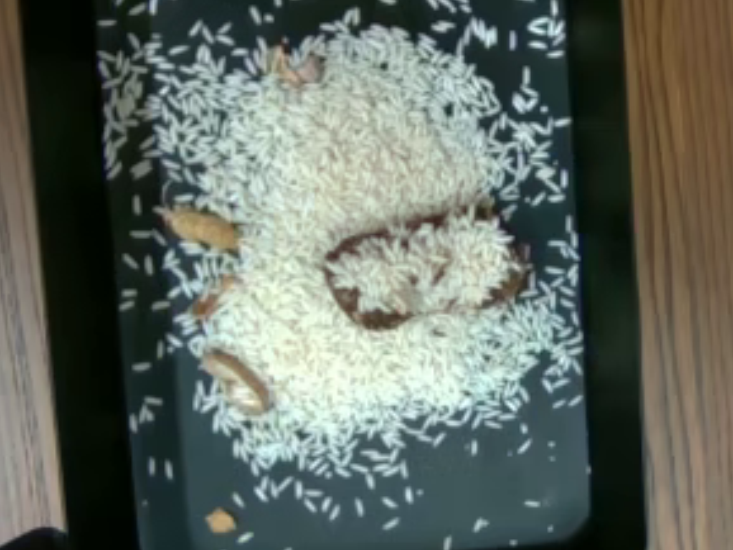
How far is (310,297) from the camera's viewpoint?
0.30 metres

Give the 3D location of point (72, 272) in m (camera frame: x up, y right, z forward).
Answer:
(0.001, -0.100, 0.302)

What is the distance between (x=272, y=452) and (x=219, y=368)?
0.117ft

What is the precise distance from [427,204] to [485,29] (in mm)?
67

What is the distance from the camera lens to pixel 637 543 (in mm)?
303

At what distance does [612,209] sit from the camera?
30.0 centimetres

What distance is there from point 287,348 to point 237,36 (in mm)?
112

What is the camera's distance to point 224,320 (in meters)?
0.30

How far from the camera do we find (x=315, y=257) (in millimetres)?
300

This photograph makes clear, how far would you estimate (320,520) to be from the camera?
305 millimetres

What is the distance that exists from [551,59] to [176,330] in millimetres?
167

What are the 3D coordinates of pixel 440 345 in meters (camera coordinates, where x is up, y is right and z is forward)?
(-0.026, 0.028, 0.300)

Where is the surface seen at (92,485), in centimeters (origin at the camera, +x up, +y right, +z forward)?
(-7.4, -9.5, 30.4)

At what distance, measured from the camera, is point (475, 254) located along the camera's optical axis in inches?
11.49

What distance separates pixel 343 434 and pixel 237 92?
12.8cm

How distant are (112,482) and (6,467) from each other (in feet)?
0.12

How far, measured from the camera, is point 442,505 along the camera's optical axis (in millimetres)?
305

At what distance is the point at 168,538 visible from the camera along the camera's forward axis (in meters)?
0.31
